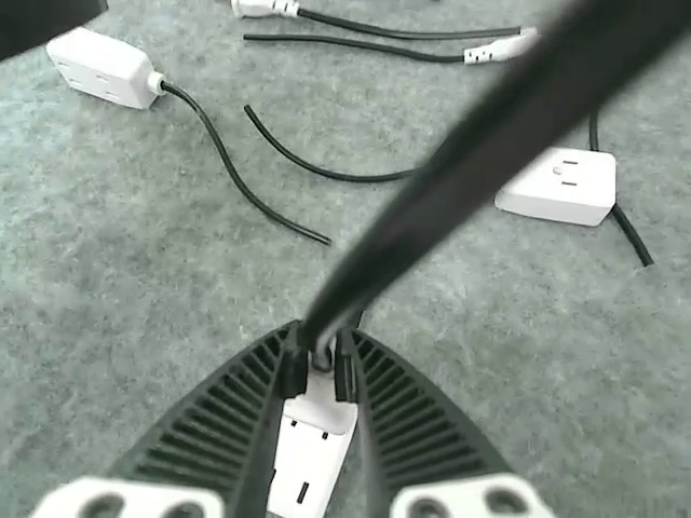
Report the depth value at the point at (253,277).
Around 22.2 centimetres
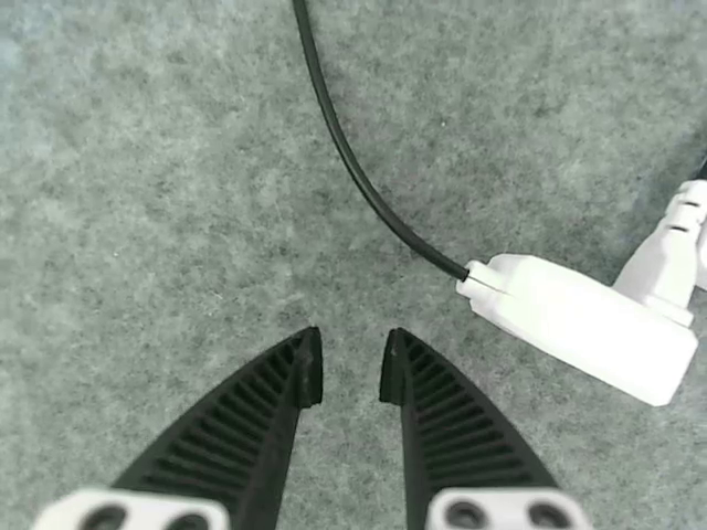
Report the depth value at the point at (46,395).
Around 14.5 centimetres
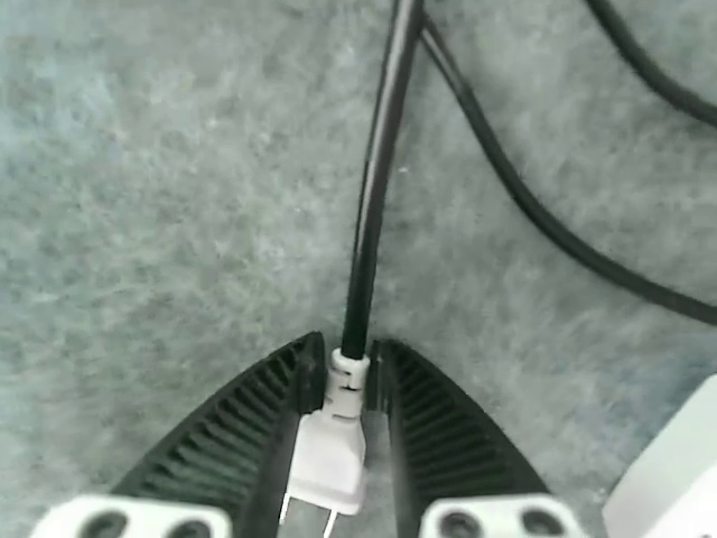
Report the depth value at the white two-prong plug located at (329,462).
Around 12.4 centimetres
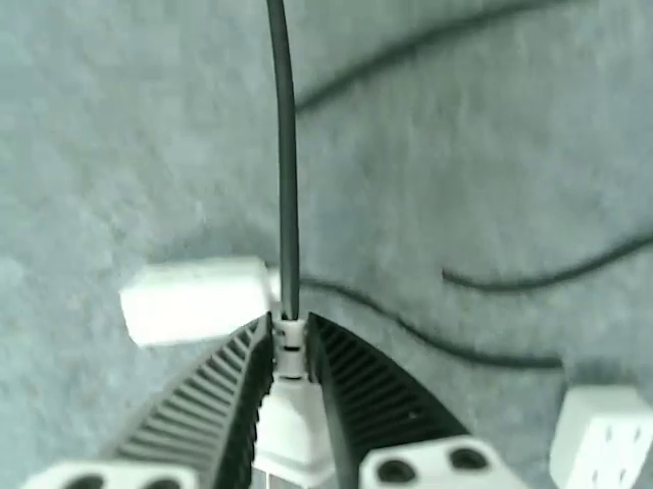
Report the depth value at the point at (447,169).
Around 18.5 centimetres
